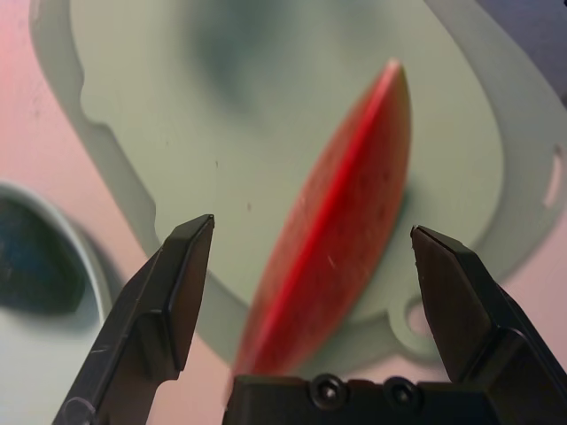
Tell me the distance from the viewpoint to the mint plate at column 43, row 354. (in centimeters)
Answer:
21.9 centimeters, roughly.
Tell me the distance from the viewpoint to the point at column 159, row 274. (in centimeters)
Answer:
9.0 centimeters, roughly.
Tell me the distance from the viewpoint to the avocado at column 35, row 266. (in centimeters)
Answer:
19.3 centimeters, roughly.
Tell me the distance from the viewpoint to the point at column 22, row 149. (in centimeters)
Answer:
24.5 centimeters, roughly.
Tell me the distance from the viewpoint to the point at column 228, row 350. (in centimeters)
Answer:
19.1 centimeters, roughly.
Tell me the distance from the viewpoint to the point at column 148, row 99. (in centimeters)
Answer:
22.0 centimeters, roughly.
